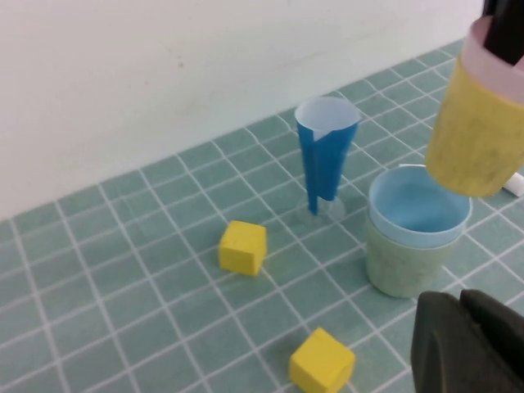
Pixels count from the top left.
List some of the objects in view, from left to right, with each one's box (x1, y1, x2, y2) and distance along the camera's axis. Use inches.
yellow block: [219, 221, 267, 276], 18.3 in
yellow block: [289, 328, 355, 393], 14.8 in
light blue cup: [368, 166, 472, 249], 16.7 in

